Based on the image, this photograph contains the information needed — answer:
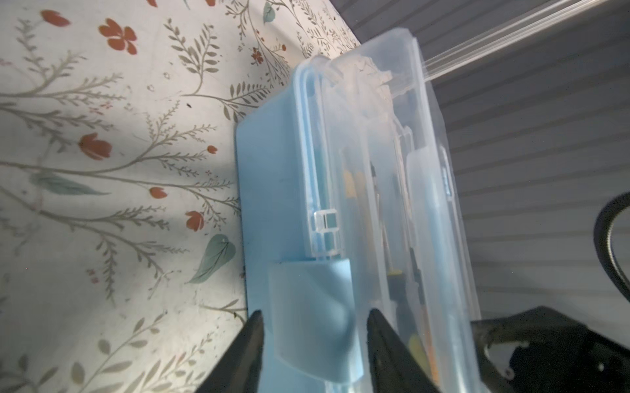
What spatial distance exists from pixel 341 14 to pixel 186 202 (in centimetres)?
49.0

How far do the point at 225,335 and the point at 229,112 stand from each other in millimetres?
145

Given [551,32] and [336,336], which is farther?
[551,32]

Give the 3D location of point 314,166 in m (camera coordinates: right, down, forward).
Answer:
(0.000, -0.014, 0.111)

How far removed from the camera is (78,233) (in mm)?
95

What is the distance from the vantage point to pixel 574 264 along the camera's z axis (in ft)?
1.53

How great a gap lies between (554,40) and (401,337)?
74.0 cm

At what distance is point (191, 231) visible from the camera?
0.13 metres

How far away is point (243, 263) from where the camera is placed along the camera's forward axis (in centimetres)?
15.7

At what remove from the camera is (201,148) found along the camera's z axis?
14.6cm

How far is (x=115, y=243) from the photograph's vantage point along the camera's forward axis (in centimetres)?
10.4

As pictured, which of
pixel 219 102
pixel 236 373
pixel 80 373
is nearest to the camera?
pixel 236 373

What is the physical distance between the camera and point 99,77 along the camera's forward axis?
0.11m

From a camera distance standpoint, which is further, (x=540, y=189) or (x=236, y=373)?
(x=540, y=189)

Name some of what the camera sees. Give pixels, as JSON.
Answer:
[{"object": "latch", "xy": [313, 306]}]

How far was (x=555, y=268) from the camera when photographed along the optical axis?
48.2 centimetres

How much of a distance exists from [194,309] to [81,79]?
4.79 inches

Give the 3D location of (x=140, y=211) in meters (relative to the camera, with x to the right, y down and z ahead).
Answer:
(-0.090, 0.007, 0.114)
